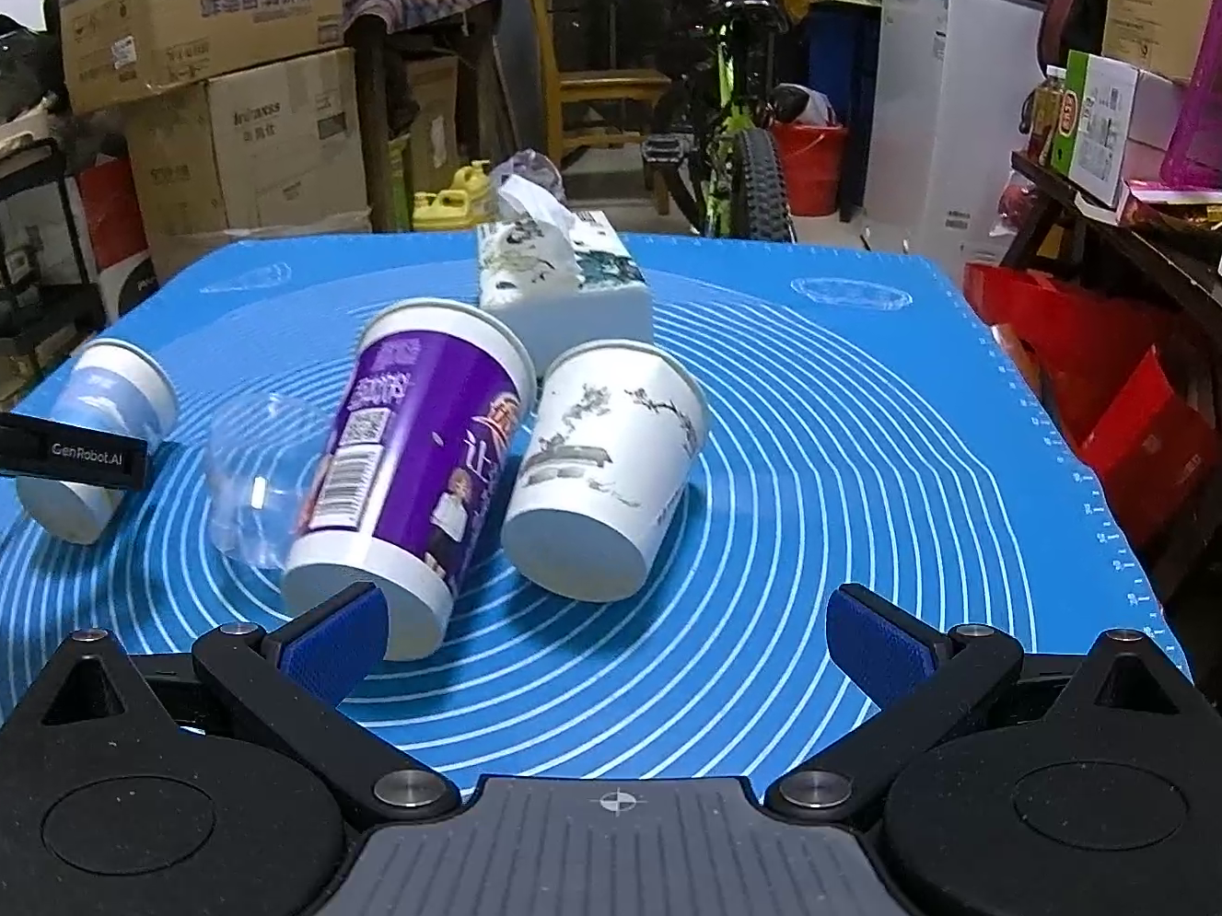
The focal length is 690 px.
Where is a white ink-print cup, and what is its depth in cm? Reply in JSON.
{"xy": [607, 466], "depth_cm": 22.0}
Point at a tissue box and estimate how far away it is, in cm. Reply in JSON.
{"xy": [561, 286], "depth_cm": 34.1}
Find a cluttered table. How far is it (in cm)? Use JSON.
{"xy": [1192, 226], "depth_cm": 59.5}
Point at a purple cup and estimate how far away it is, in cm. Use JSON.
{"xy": [418, 466], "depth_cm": 21.2}
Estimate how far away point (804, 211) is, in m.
2.05
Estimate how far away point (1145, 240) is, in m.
0.63
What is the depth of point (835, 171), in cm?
200.0
